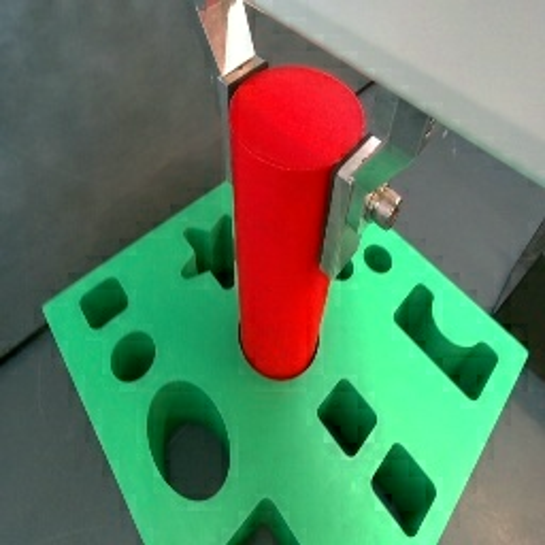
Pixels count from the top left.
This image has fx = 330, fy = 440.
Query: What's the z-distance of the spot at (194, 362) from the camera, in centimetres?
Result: 20.2 centimetres
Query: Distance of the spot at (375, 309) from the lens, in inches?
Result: 9.0 inches
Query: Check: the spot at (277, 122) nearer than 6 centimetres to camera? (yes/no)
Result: no
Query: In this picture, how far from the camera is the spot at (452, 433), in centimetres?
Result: 18.8 centimetres
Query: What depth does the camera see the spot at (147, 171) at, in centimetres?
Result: 31.0 centimetres
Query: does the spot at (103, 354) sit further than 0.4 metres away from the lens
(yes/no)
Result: no
